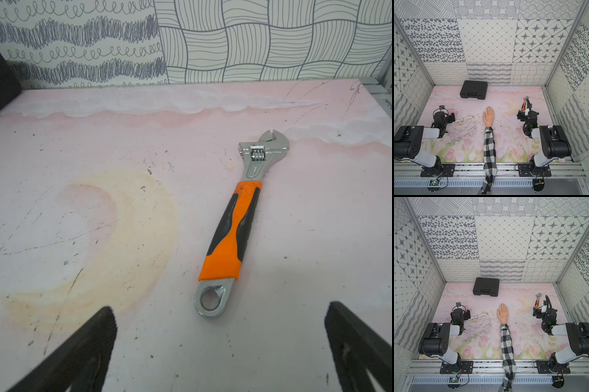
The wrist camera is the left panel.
The whole orange-handled wrench @ (232, 231) is located 0.087 metres from the end effector's fingertips.
